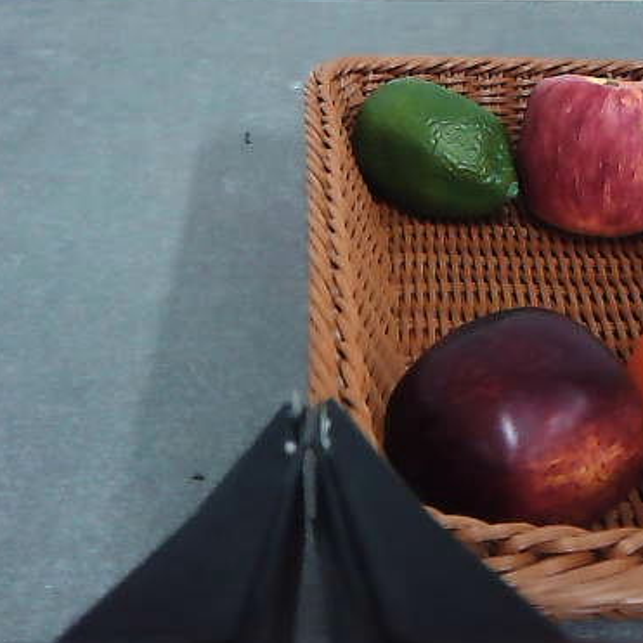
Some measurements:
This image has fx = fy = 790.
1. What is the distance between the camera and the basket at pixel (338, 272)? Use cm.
24.5 cm
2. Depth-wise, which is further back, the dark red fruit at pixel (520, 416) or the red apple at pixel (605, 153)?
the red apple
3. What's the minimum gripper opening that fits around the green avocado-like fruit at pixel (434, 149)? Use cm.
5.8 cm
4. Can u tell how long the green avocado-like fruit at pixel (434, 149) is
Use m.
0.081 m
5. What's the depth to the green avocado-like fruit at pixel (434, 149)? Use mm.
346 mm
